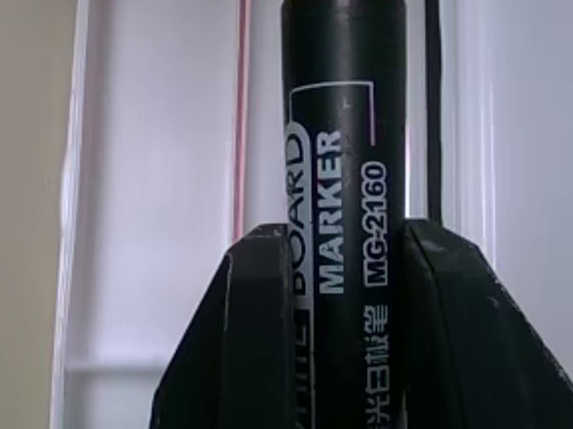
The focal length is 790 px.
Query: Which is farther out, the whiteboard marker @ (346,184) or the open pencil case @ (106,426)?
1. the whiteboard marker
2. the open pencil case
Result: 2. the open pencil case
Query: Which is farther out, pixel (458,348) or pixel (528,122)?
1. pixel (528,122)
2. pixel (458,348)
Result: 1. pixel (528,122)
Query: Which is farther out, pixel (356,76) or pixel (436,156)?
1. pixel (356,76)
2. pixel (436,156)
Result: 2. pixel (436,156)
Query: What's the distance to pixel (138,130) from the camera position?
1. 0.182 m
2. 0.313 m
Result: 1. 0.182 m
